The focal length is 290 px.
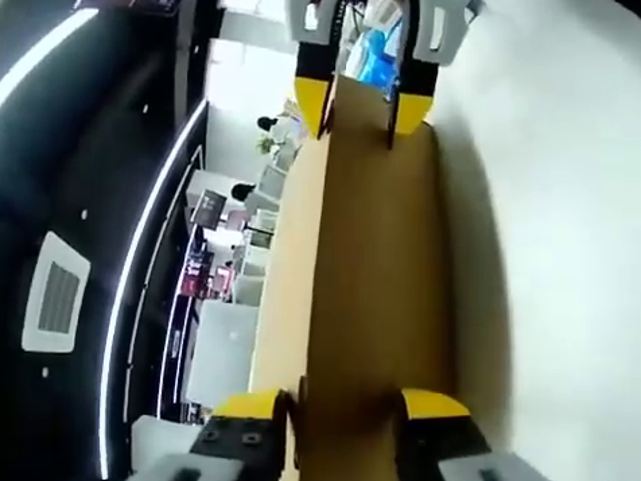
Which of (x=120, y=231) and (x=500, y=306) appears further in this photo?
(x=120, y=231)

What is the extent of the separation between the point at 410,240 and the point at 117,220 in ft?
12.96

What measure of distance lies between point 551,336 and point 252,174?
6.34 m

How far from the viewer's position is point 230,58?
4163 mm

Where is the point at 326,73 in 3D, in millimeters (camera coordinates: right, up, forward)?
(2, 96, 143)

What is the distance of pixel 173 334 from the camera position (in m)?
4.77

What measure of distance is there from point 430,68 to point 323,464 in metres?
0.20

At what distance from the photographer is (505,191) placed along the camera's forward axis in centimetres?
13.9

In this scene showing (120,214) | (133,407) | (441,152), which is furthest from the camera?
(133,407)

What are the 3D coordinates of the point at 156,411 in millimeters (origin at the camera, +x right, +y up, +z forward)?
(-3291, -3242, 4141)

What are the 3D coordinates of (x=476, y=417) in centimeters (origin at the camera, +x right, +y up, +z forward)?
(8.2, -9.1, 11.2)

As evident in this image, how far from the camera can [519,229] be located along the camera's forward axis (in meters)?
0.12

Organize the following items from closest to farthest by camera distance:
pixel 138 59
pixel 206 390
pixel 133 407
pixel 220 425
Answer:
pixel 220 425 → pixel 206 390 → pixel 138 59 → pixel 133 407

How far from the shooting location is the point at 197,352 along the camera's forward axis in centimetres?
105.0

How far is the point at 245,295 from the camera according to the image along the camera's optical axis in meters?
2.49

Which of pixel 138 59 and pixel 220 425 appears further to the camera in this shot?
pixel 138 59

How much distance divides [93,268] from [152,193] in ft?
5.37

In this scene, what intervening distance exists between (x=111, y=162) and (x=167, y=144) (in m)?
1.53

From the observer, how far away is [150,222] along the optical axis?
4.25 metres

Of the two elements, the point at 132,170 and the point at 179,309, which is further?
the point at 179,309

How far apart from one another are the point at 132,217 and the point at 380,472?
14.206ft

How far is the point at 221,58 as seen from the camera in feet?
13.62

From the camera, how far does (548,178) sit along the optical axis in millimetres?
110
